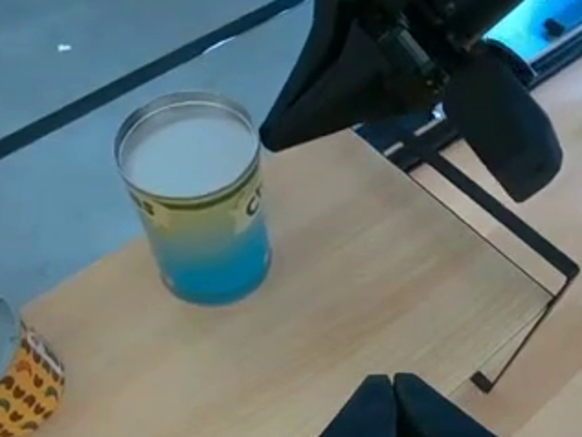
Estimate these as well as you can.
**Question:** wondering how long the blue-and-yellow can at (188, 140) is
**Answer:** The maximum extent of the blue-and-yellow can at (188, 140) is roughly 0.113m.

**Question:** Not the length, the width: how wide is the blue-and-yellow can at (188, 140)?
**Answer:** Measured across, the blue-and-yellow can at (188, 140) comes to 0.060m.

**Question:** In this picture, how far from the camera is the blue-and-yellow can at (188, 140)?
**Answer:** Judging by eye, the blue-and-yellow can at (188, 140) is 0.283m from the camera.

